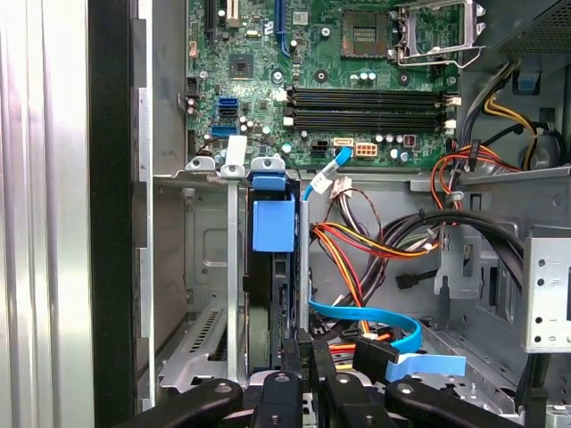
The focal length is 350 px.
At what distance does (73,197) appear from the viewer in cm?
33.5

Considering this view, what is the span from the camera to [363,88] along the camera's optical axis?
317 millimetres

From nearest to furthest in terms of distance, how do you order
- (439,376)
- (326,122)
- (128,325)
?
1. (128,325)
2. (439,376)
3. (326,122)

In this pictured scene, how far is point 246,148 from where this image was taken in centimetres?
31.6

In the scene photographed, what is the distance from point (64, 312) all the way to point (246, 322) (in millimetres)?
250

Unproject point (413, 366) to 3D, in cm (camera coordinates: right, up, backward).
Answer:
(5.0, -5.8, -13.6)

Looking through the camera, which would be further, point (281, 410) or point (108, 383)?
point (108, 383)

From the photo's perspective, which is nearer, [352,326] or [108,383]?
[108,383]

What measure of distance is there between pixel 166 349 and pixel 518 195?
0.853 feet

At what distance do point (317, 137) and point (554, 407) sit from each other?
0.24 meters

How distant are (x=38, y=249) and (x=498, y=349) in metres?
0.41

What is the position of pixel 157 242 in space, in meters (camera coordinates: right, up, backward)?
(-0.090, -0.017, -0.248)

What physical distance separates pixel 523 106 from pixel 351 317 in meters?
0.27

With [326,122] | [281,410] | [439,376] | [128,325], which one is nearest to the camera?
[281,410]

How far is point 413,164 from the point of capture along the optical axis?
322mm

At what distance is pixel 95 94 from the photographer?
160mm

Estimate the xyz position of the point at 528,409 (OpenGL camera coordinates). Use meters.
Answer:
(0.123, -0.097, -0.177)

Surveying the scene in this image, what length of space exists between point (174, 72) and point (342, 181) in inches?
6.67

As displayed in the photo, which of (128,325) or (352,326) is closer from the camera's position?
(128,325)

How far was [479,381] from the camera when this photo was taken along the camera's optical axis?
0.22 metres

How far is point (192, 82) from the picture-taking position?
30.7 cm

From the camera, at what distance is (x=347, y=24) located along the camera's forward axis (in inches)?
12.32

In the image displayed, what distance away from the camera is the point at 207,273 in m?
0.34
